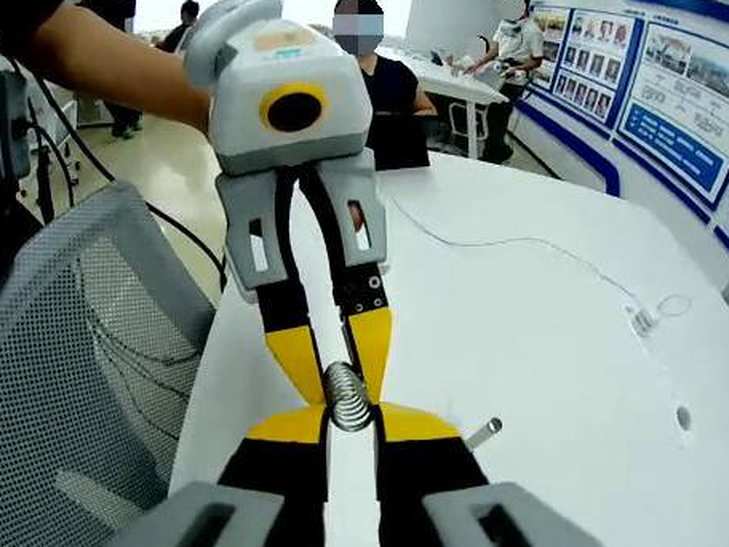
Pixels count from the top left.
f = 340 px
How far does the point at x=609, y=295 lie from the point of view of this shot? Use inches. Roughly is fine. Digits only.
18

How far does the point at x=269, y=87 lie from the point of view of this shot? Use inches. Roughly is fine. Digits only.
4

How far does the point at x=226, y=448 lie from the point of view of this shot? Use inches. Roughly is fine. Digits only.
9

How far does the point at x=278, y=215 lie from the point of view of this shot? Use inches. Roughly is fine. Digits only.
6

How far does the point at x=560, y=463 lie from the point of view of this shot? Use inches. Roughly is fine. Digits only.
10

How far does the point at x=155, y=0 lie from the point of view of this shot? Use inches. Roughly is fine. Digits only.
111

